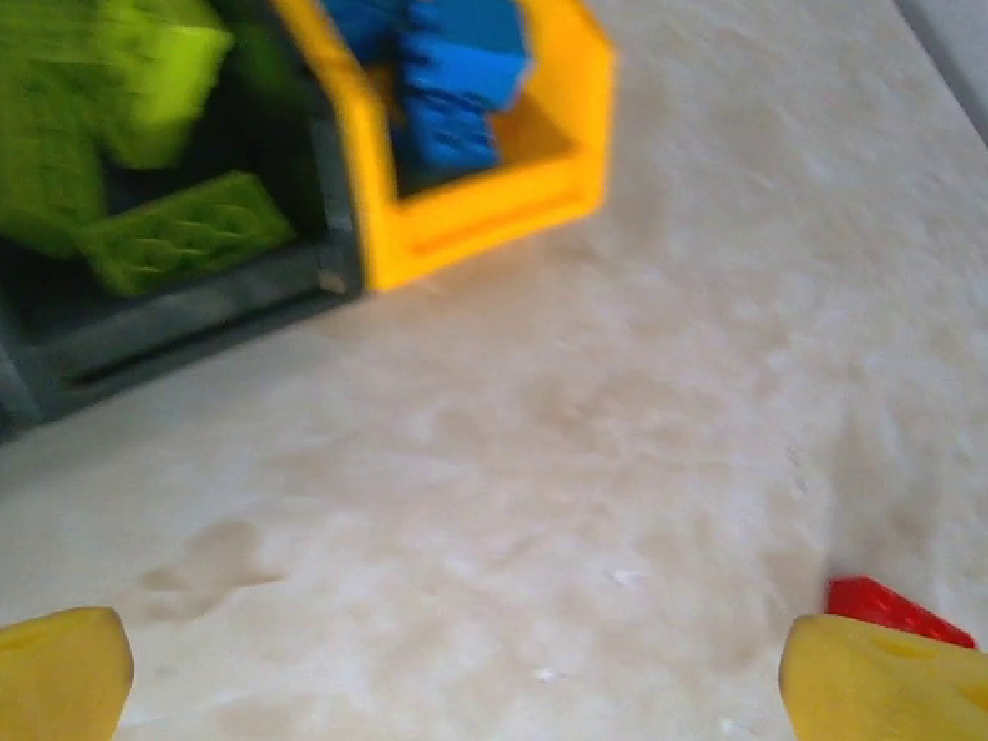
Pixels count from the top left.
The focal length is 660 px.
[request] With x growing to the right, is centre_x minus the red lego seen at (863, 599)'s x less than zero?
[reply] yes
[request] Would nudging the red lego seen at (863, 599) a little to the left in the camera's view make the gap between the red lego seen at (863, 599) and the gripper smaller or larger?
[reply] smaller
